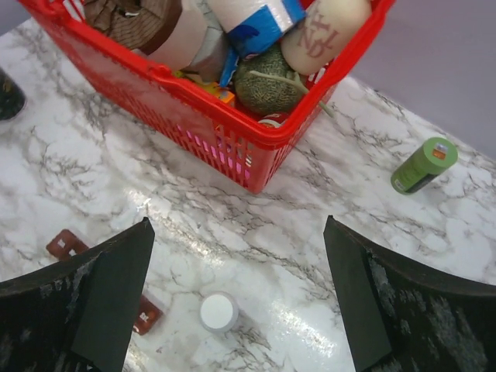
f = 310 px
How long do you think the green pill bottle at (436, 155) is?
Answer: about 4.4 in
Could you tell me the width of the green pill bottle at (436, 155)?
Answer: about 1.8 in
Kindly provide the distance between the green pill bottle at (436, 155) and the white cap at (219, 310).
Answer: about 14.3 in
Can you tell me which is farther away, the white cap or the green pill bottle at (436, 155)?
Answer: the green pill bottle
Does the width of the white cap exceed 0.8 in? Return a boolean.
Answer: true
